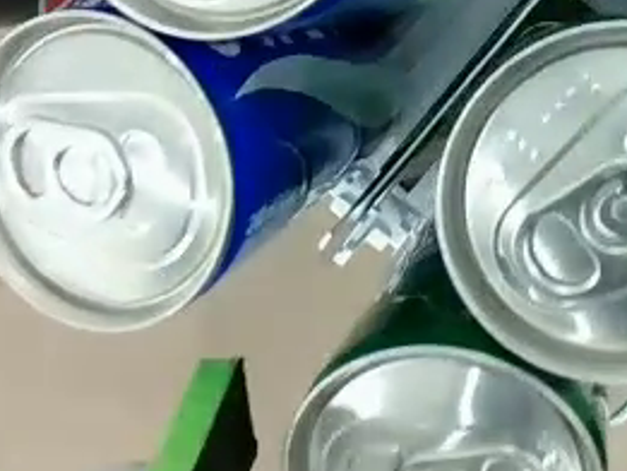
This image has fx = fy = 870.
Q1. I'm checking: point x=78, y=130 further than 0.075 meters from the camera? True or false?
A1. True.

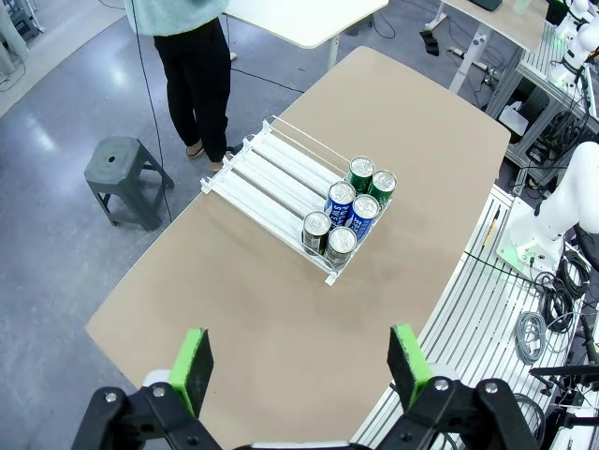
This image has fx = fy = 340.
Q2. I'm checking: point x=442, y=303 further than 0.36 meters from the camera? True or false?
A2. True.

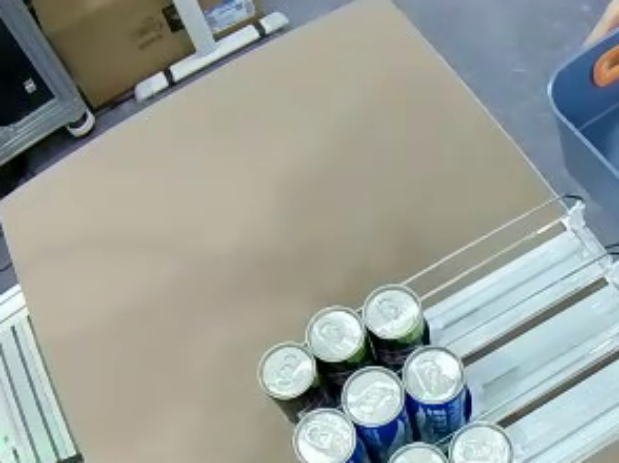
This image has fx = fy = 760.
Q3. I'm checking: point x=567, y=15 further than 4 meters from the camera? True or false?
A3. False.

